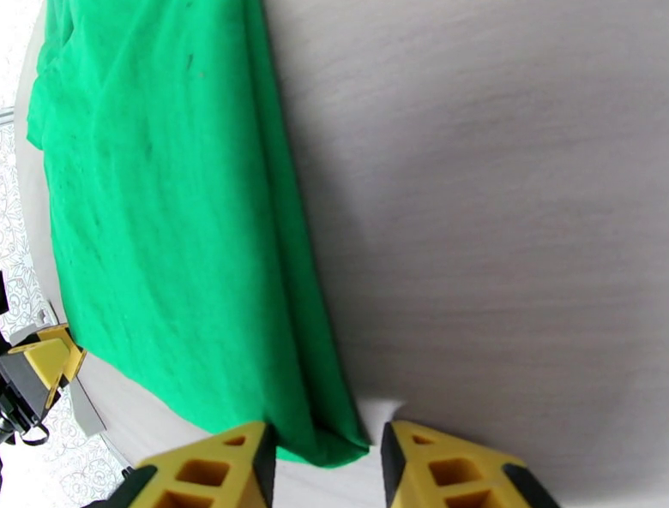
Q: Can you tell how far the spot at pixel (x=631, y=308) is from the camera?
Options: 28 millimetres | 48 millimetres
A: 48 millimetres
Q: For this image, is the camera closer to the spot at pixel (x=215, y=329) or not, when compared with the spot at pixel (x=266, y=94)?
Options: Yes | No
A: No
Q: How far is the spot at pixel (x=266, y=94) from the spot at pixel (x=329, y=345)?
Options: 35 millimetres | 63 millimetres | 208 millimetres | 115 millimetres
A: 63 millimetres
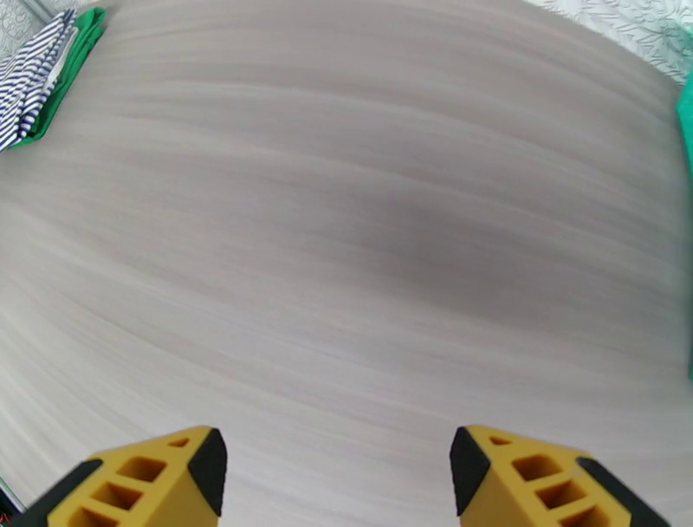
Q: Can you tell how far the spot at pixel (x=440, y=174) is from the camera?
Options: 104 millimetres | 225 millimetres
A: 225 millimetres
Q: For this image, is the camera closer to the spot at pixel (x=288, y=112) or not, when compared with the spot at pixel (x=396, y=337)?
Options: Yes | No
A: No
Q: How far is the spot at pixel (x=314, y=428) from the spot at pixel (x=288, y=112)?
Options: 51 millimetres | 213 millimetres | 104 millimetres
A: 213 millimetres
